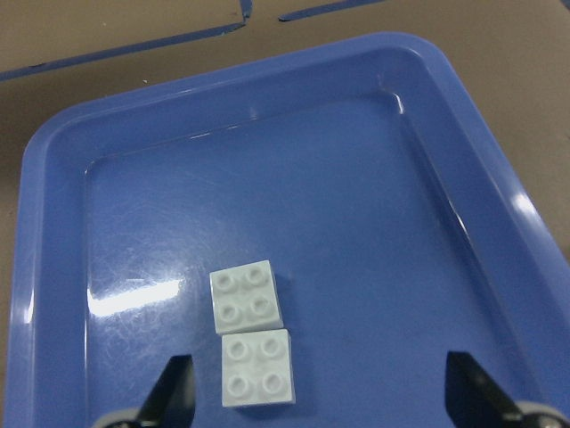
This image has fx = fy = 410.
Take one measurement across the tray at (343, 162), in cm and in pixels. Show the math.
Real size ≈ 27.5 cm
Edges: (17, 231), (546, 229)
Apparent size = √((546 − 17)² + (231 − 229)²) = 529 px
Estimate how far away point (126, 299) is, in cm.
23.5
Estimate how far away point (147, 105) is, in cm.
26.3
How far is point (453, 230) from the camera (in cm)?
23.5
